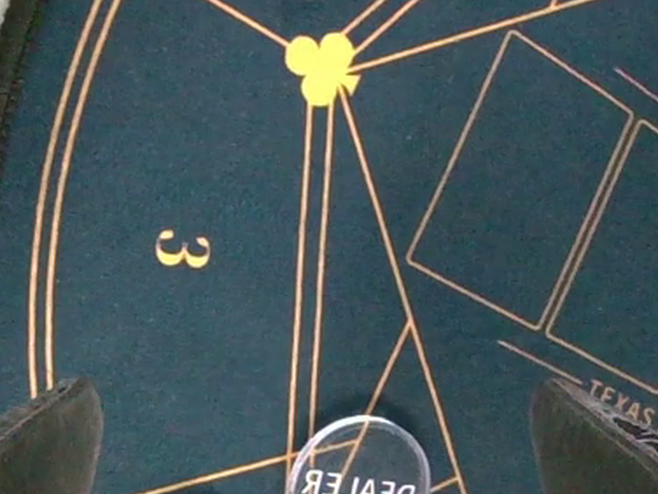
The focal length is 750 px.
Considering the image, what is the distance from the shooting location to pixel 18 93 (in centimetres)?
21.6

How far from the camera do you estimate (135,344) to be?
0.748 ft

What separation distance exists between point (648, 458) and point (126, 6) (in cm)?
19.0

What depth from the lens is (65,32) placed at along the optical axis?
0.722 ft

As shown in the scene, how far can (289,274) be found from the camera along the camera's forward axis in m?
0.244

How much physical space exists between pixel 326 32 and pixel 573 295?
0.130m

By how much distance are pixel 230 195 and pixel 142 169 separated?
28 millimetres

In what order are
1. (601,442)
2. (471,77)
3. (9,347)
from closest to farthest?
(601,442), (9,347), (471,77)

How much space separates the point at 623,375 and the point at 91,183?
207 millimetres

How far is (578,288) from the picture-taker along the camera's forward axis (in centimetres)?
28.0

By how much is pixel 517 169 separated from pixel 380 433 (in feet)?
0.343

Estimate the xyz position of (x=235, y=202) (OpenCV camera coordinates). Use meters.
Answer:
(-0.029, -0.014, 0.237)

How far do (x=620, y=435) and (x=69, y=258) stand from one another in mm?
166

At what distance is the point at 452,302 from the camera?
263 mm

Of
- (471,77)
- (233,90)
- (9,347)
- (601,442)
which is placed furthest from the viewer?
(471,77)

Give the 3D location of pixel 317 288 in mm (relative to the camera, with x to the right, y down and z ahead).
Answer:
(-4, 14, 247)

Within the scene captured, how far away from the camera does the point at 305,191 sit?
245 millimetres

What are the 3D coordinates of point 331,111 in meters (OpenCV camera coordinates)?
(0.001, -0.043, 0.247)

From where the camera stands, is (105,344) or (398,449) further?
(398,449)

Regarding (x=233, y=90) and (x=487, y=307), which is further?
(x=487, y=307)

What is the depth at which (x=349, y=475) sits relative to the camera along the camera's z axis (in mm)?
250

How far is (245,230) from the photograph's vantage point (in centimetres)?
23.9

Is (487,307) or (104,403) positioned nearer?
(104,403)
